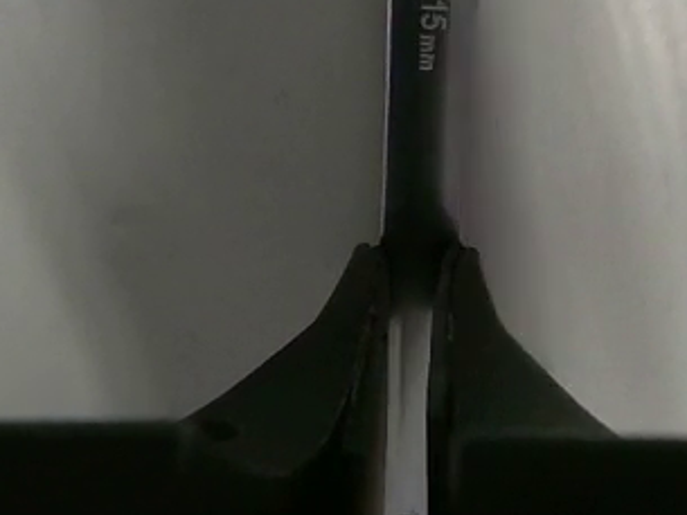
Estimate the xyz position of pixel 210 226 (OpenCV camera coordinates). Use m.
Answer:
(-0.022, -0.006, 0.153)

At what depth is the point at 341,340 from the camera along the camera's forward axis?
4.03 inches

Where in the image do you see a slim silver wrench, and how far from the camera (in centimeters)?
(429, 16), 12.4 centimeters

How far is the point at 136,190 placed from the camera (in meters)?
0.15

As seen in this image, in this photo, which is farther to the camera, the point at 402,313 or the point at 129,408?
the point at 129,408

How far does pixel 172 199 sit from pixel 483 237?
52 mm

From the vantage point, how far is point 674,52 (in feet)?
0.42

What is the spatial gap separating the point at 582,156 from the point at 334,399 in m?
0.07

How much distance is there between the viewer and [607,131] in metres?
0.14

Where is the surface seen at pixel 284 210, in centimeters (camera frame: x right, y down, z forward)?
(-0.9, -0.8, 15.0)

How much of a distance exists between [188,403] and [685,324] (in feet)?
0.30

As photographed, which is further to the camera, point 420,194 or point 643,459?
point 420,194

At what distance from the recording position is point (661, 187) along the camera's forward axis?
139mm

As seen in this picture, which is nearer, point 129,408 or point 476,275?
point 476,275

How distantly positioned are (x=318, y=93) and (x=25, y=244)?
0.06 metres

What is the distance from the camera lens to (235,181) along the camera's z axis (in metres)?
0.15

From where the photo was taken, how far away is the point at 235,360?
166mm

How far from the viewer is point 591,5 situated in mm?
127
